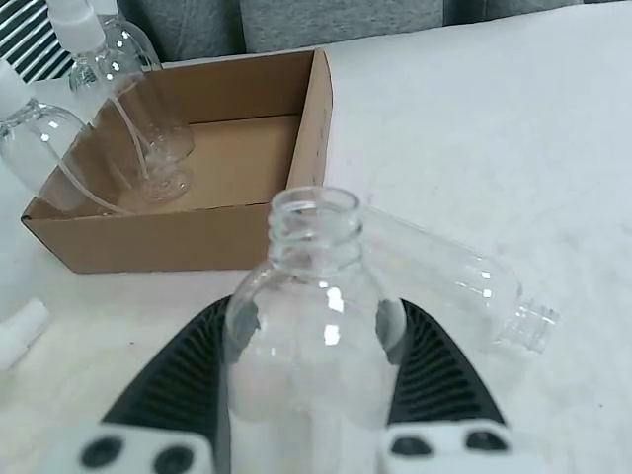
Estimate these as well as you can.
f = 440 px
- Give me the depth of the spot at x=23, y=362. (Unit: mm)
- 235 millimeters or so.
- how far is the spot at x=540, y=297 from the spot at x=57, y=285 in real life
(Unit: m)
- approx 0.268 meters
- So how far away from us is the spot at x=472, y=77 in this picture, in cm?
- I'd estimate 34.7 centimeters.
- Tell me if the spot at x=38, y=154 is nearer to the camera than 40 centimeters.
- Yes.
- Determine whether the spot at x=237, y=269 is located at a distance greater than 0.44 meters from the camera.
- No.
